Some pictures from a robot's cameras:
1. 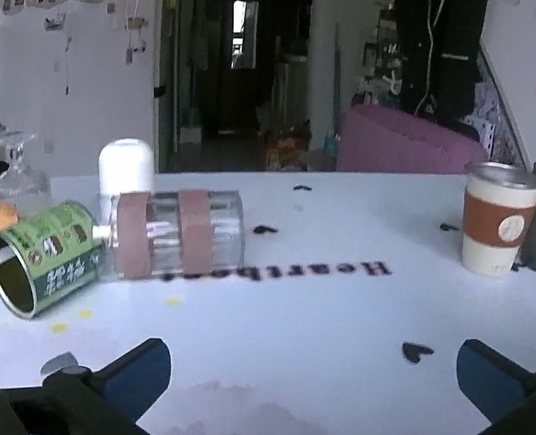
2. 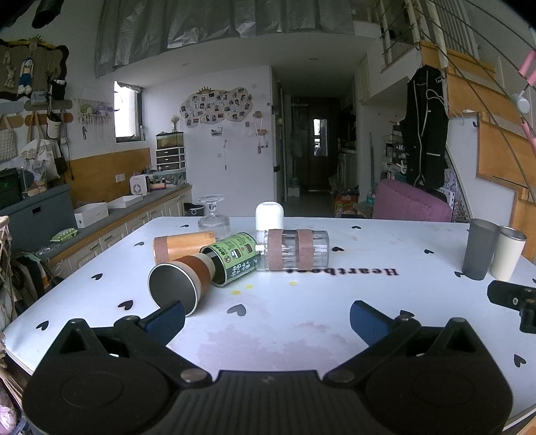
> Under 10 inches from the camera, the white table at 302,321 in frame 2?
No.
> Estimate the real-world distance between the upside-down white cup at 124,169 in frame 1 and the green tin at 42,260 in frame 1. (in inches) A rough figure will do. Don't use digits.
Six inches.
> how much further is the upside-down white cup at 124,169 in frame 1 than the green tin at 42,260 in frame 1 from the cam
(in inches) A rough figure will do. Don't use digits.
Five inches.
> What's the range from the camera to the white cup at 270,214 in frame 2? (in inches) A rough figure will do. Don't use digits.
Twenty inches.
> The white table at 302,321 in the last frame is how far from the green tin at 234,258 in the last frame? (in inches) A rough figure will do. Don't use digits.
Six inches.
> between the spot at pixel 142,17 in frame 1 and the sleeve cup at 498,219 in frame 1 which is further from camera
The spot at pixel 142,17 in frame 1.
